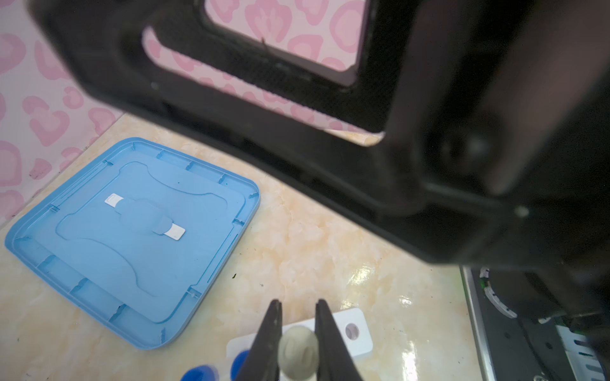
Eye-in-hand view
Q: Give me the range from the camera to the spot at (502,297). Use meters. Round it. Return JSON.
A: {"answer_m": 0.24}
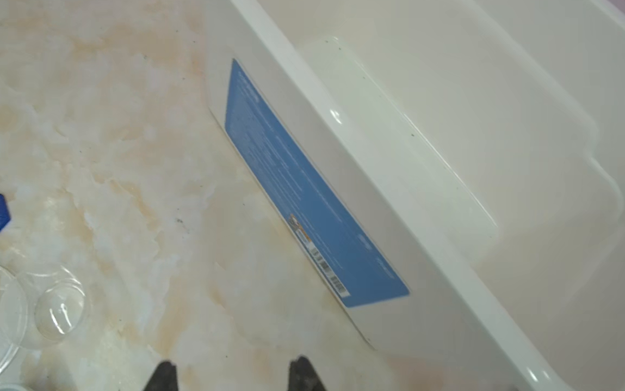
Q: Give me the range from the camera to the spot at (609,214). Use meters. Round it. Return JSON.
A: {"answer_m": 0.33}
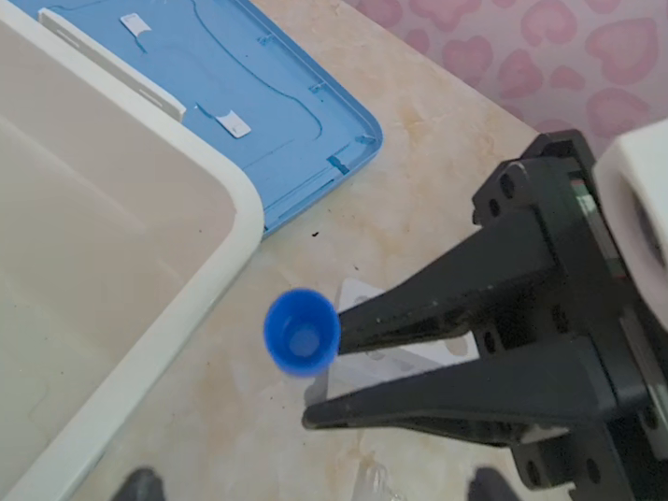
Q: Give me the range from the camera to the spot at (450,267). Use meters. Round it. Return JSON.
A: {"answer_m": 0.19}
